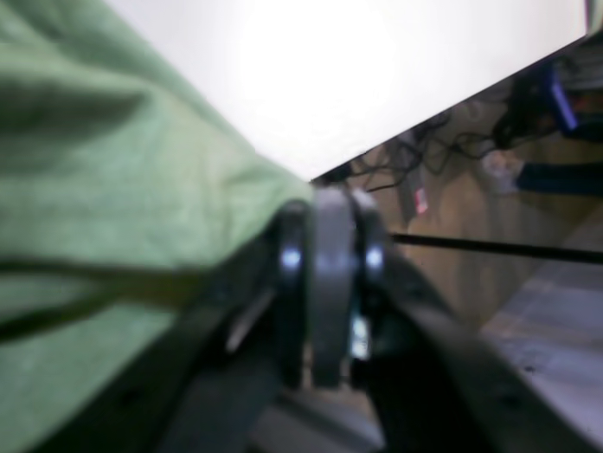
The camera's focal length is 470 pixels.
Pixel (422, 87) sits 0.277 meters from the camera.
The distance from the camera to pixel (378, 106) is 0.255 meters.
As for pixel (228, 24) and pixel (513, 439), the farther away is pixel (228, 24).
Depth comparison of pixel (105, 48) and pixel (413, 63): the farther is pixel (413, 63).
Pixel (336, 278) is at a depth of 0.095 meters.
